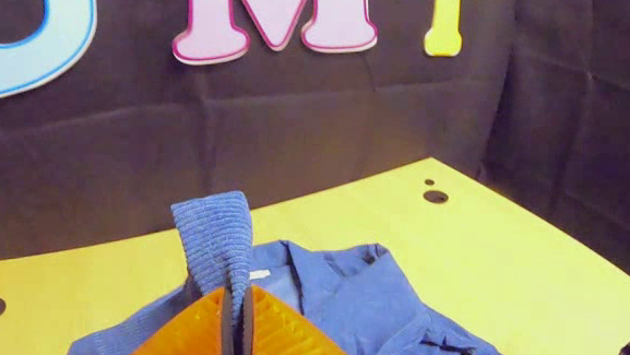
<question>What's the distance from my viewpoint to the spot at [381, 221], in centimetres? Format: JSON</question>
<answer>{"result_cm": 61.7}</answer>
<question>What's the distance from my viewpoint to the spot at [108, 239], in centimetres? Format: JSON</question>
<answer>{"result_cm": 52.2}</answer>
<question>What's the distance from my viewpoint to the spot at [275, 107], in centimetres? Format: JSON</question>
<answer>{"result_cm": 54.9}</answer>
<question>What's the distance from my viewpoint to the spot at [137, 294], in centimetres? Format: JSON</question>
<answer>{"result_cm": 45.2}</answer>
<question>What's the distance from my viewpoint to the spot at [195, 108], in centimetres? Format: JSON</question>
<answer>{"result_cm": 48.3}</answer>
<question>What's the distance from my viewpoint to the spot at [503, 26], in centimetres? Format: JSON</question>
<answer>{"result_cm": 72.5}</answer>
